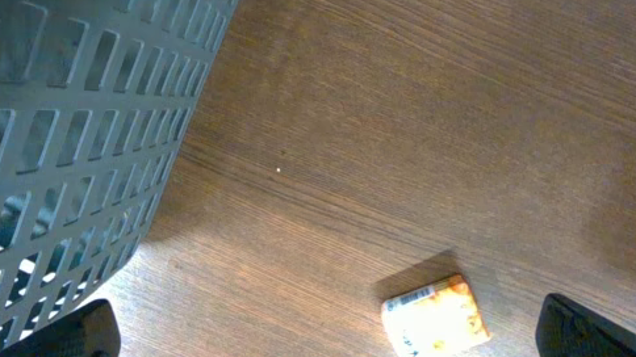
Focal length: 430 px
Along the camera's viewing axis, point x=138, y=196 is 31.9 cm out.
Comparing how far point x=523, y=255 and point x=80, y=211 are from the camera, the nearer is point x=80, y=211.
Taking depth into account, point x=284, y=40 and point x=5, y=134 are 25.0 cm apart.
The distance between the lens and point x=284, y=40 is 36.1 cm.
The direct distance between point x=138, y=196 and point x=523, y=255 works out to 31.5 cm.
